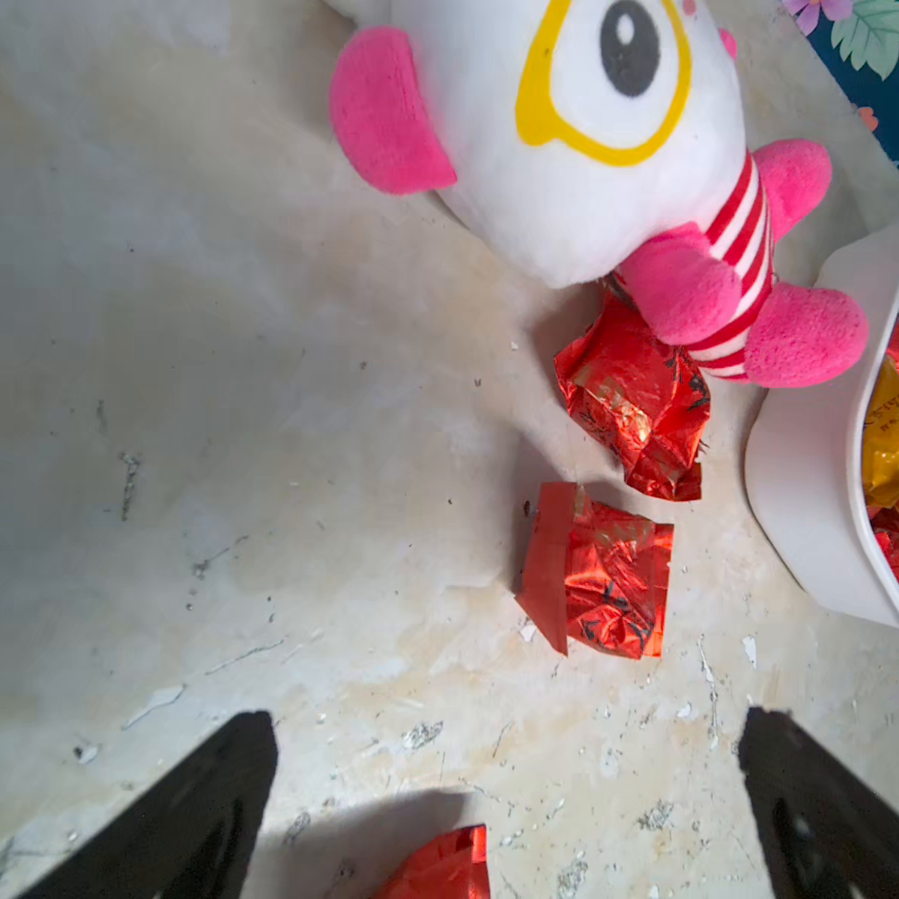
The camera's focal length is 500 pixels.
Question: How far left or right of the fingertips is the plush doll at pixel (x=559, y=110)? Reply in plain English.
Answer: 1.0 centimeters right to line up with the plush doll at pixel (x=559, y=110).

Question: How far is the red sachet at pixel (x=598, y=554) displaced sideways from the gripper fingers? Reply in plain English.
Answer: Just about 2.8 centimeters right.

Question: Measured only along the gripper's pointing direction, how far away from the fingertips is the orange foil tea bag at pixel (x=444, y=872)? Reply in plain English.
Answer: Roughly 2.2 centimeters.

Question: Does the orange foil tea bag at pixel (x=444, y=872) sit on the left-hand side of the gripper in this picture? (yes/no)
Answer: yes

Question: For alignment with the plush doll at pixel (x=559, y=110), how much vertical motion in the tool frame does the gripper need? Reply in plain English.
Answer: Offset is 10.3 centimeters up.

Question: How far forward must the end effector still travel before its fingertips draw even with the plush doll at pixel (x=559, y=110)? Reply in plain English.
Answer: 8.6 centimeters more.

Question: What forward distance along the gripper's axis separates the fingertips from the red sachet at pixel (x=598, y=554)? Reply in plain English.
Answer: Around 8.2 centimeters to go.

